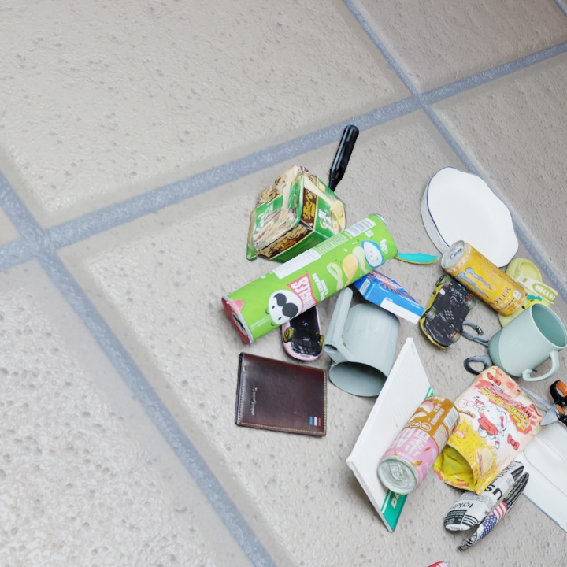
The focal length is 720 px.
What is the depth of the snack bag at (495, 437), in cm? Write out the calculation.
Endpoints: (522, 389), (439, 477)
True size ≈ 17.8 cm
Size in the image = √((522 - 439)² + (477 - 389)²) = 121 px
Depth = focal length × true size / size in the image = 720 × 17.8 / 121 = 105.9 cm
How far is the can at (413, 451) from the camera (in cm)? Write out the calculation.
Endpoints: (450, 400), (387, 489)
True size ≈ 14.1 cm
Size in the image = √((450 - 387)² + (489 - 400)²) = 109 px
Depth = focal length × true size / size in the image = 720 × 14.1 / 109 = 93.1 cm
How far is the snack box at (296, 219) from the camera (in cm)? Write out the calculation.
Endpoints: (250, 215), (345, 215)
True size ≈ 13.5 cm
Size in the image = 345 - 250 = 95 px
Depth = focal length × true size / size in the image = 720 × 13.5 / 95 = 102.3 cm
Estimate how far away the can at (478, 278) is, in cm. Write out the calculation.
Endpoints: (447, 248), (520, 307)
True size ≈ 15.4 cm
Size in the image = √((520 - 447)² + (307 - 248)²) = 94 px
Depth = focal length × true size / size in the image = 720 × 15.4 / 94 = 118.0 cm
